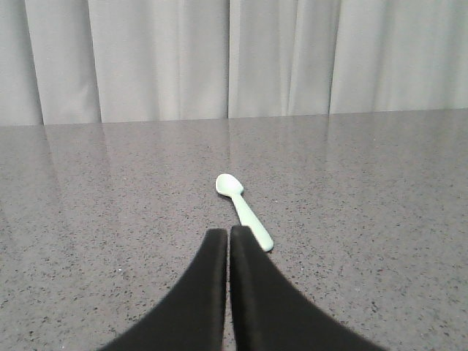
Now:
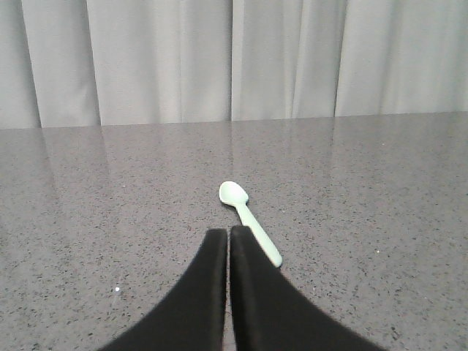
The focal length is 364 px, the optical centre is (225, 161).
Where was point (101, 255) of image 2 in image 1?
[104, 241]
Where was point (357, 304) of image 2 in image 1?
[342, 282]
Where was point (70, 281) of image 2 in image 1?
[76, 264]
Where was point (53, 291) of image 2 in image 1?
[60, 272]
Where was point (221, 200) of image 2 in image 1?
[218, 191]
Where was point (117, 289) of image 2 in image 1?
[119, 270]
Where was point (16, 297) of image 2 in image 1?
[26, 278]
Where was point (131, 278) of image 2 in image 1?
[133, 260]
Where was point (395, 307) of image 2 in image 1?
[377, 285]
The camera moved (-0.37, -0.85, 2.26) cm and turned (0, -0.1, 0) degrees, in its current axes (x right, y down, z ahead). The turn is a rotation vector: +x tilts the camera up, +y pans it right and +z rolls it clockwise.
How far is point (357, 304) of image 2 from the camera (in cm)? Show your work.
Same point in image 1: (342, 282)
Lens distortion: small
Without the rotation = (342, 282) rotated by (0, 0.1, 0) degrees = (343, 282)
Parallax in y = 282 - 304 = -22 px
Pixels from centre = 282 - 161 = 121 px
Depth = (focal length * move down - pixels from centre * move ahead) / parallax = (364 * (-0.85) - 121 * 2.26) / (-22) = (-309.4 - 273.46) / (-22) = -582.86 / (-22) = 26.5 cm
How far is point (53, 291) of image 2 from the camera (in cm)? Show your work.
Same point in image 1: (60, 272)
Lens distortion: small
Without the rotation = (60, 272) rotated by (0, 0.1, 0) degrees = (61, 272)
Parallax in y = 272 - 291 = -19 px
Pixels from centre = 272 - 161 = 111 px
Depth = (focal length * move down - pixels from centre * move ahead) / parallax = (364 * (-0.85) - 111 * 2.26) / (-19) = (-309.4 - 250.86) / (-19) = -560.26 / (-19) = 29.5 cm
